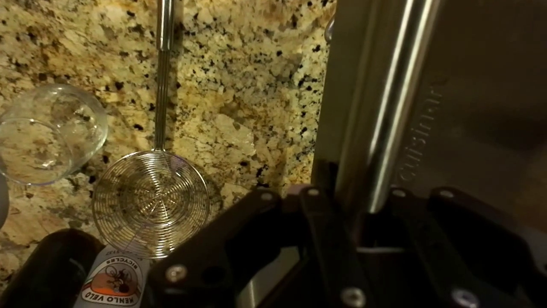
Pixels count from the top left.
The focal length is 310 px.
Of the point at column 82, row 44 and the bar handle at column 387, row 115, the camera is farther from the point at column 82, row 44.
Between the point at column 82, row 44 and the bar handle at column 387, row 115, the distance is 36 cm.
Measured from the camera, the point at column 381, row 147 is 11 cm away.
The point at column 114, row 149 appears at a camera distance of 40 cm.
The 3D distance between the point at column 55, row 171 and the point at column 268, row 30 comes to 32 cm.
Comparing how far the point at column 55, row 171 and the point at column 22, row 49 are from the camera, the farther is the point at column 55, row 171.
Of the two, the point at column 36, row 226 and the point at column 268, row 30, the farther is the point at column 36, row 226.
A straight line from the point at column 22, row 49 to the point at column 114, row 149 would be 14 cm long.
